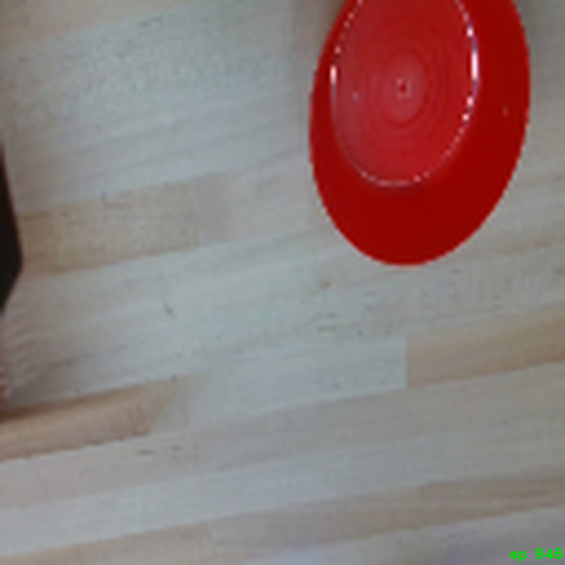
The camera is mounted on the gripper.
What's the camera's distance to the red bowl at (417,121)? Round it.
0.34m
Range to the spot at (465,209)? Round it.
0.34m
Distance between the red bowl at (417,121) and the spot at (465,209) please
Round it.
0.05m
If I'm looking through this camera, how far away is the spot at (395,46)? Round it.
0.33m
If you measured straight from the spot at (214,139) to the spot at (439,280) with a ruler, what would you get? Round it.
0.17m
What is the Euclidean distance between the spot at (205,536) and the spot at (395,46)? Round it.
0.32m
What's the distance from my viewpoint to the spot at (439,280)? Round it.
0.37m
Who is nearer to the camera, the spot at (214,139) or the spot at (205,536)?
The spot at (214,139)
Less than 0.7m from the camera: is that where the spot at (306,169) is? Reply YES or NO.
YES
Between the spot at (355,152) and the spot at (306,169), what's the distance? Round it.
0.03m
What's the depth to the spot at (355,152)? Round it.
0.34m
